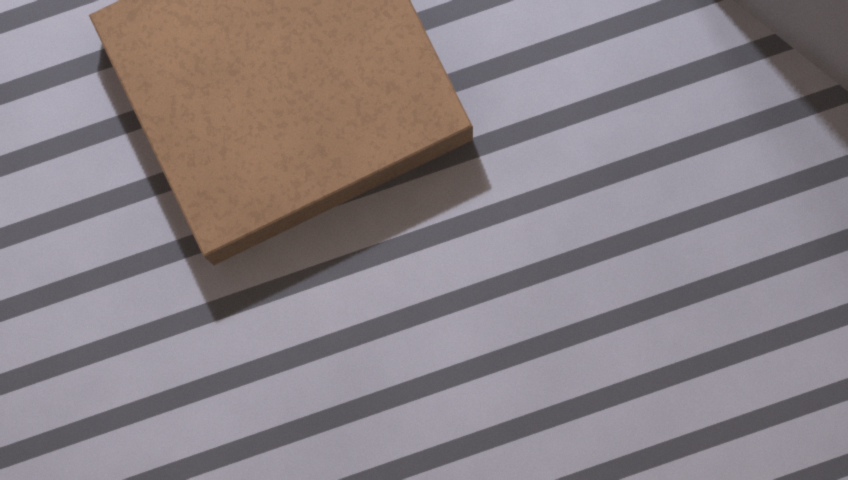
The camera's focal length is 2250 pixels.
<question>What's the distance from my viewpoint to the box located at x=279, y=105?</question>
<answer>93.2 cm</answer>
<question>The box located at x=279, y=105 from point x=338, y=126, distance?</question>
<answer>2.6 cm</answer>
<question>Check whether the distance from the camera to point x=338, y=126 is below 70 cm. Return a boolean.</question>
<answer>false</answer>
